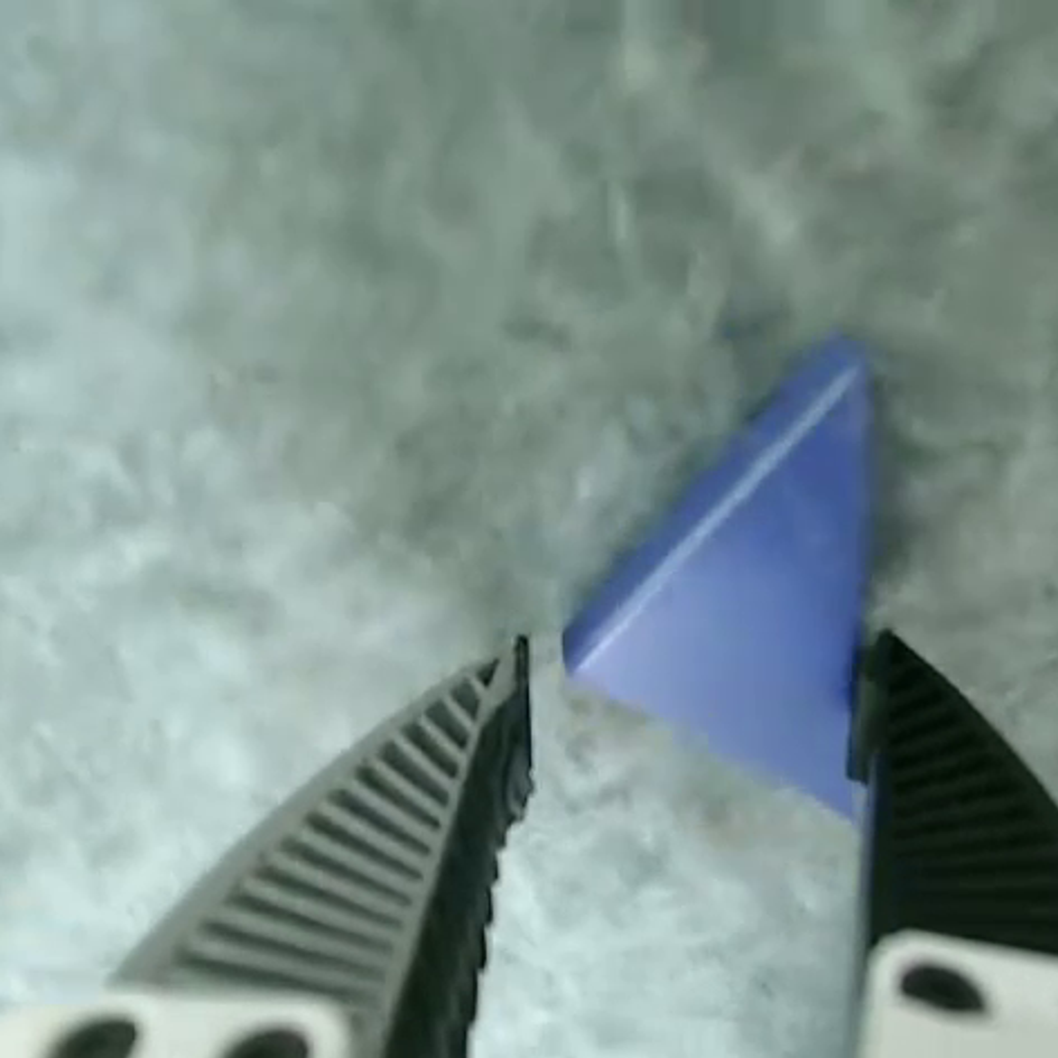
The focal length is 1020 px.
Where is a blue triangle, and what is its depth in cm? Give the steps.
Location: (736, 595)
Opposite edges: (609, 567), (869, 580)
Apparent span = √((869 - 609)² + (580 - 567)²) = 260 px
Actual span ≈ 2.9 cm
Distance from the camera = focal length · actual span / apparent span = 1020 · 2.9 / 260 = 11.4 cm
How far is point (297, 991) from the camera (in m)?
0.075
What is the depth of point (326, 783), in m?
0.097
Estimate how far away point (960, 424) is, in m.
0.112
